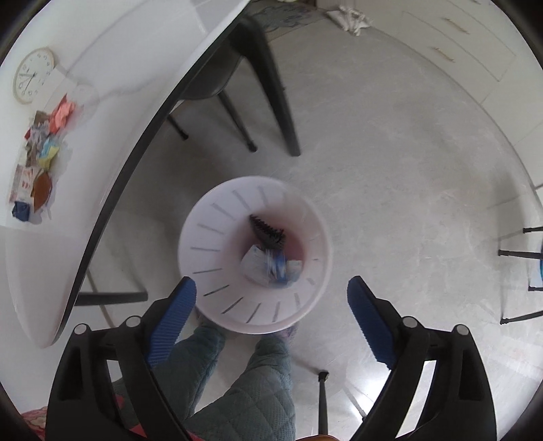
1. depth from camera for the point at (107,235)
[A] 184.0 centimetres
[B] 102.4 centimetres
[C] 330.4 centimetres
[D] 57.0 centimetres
[B]
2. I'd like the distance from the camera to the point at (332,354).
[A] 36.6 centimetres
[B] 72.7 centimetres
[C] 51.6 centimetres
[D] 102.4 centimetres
[B]
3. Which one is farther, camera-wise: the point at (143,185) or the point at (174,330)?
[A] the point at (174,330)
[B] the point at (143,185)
[B]
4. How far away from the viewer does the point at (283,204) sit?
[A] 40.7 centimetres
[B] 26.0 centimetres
[A]
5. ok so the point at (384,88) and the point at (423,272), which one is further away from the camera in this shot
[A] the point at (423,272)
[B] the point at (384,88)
[B]
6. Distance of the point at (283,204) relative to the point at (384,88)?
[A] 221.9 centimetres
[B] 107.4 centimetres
[B]
